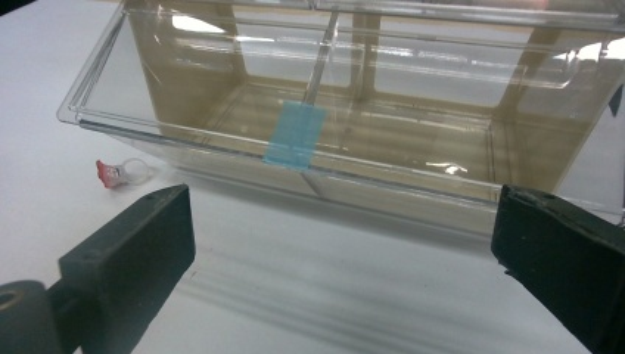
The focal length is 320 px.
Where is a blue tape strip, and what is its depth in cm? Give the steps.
Pixel: (289, 151)
Edge pixels: (285, 165), (305, 105)
Size in pixels = √((305 - 285)² + (165 - 105)²) = 63 px
Physical size ≈ 2.9 cm
Distance from the camera = focal length × physical size / size in pixels = 320 × 2.9 / 63 = 14.7 cm
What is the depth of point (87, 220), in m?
0.232
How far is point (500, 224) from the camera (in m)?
0.088
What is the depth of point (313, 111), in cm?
14.2
